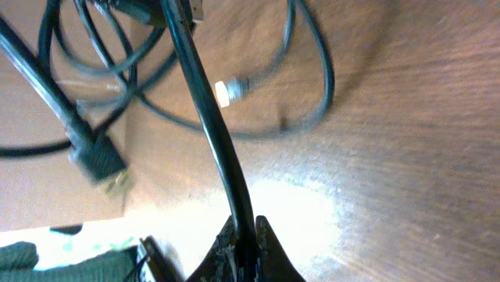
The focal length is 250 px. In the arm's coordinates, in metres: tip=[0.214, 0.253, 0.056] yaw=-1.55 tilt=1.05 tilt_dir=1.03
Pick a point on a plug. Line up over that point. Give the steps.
Plug: at (231, 90)
Going straight down, the gripper lands at: (358, 210)
Gap right in the picture ≈ -0.130 m
Gap up in the picture ≈ 0.089 m
Picture right, in the arm's axes = (cos(yaw), sin(yaw)) = (cos(-1.55), sin(-1.55)) = (0.021, -1.000)
Picture up, in the arm's axes = (-sin(yaw), cos(yaw)) = (1.000, 0.021)
Move = gap right × picture right + gap up × picture up = -0.130 × (0.021, -1.000) + 0.089 × (1.000, 0.021) = (0.086, 0.132) m
Target = tip + move = (0.214, 0.253) + (0.086, 0.132) = (0.300, 0.385) m
Distance to move = √(0.086² + 0.132²) = 0.158 m
Lined up before the move (within 0.02 m)? 0.158 ≥ 0.02, so no
